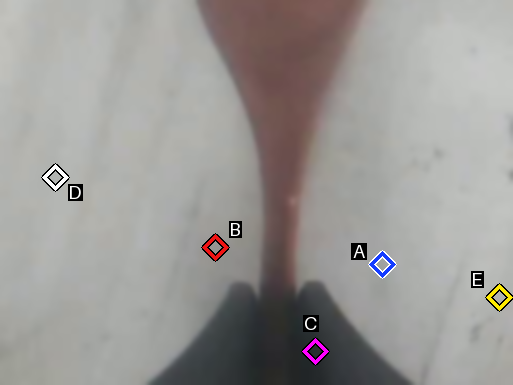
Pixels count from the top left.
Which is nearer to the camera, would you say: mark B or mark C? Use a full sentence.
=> Of mark B and mark C, the shallower in depth is mark C.
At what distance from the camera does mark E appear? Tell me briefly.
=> Mark E appears at a camera distance of 18.9 centimeters.
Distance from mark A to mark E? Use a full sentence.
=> The actual distance between mark E and mark A is close to 4.5 centimeters.
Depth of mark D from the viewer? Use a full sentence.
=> From where the picture was taken, mark D is about 19.1 centimeters away.
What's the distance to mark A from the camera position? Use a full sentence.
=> The distance between the camera and mark A comes out to 18.9 centimeters.
